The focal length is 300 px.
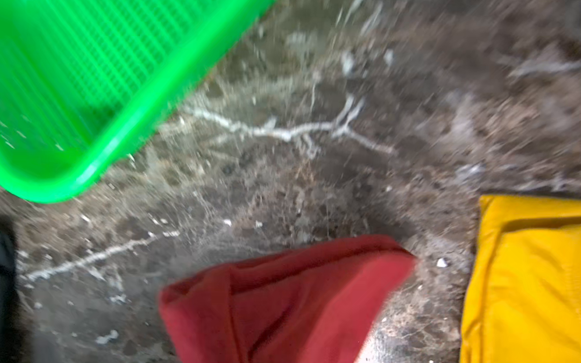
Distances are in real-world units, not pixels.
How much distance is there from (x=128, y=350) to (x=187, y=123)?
0.751 ft

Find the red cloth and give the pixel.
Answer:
(297, 327)

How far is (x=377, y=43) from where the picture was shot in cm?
26.2

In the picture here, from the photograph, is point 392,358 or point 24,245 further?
point 24,245

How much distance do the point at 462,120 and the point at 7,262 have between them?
0.46m

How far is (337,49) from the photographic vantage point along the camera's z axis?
0.26m

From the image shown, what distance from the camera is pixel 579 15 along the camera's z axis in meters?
0.26

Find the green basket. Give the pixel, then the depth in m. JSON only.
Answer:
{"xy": [45, 75], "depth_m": 0.268}

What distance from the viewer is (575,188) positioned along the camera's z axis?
25.7cm

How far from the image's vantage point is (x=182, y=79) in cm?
18.3

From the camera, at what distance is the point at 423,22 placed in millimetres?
260

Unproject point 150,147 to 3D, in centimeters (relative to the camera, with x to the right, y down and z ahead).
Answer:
(-13.7, -3.1, 27.3)

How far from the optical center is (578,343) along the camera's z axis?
0.800ft

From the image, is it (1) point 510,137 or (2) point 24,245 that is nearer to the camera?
(1) point 510,137

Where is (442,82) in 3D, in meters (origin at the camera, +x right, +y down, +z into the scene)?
(0.111, -0.069, 0.260)

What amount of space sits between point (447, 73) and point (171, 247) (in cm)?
26.8

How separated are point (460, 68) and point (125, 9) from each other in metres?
0.29

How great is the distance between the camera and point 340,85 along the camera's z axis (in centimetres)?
26.4
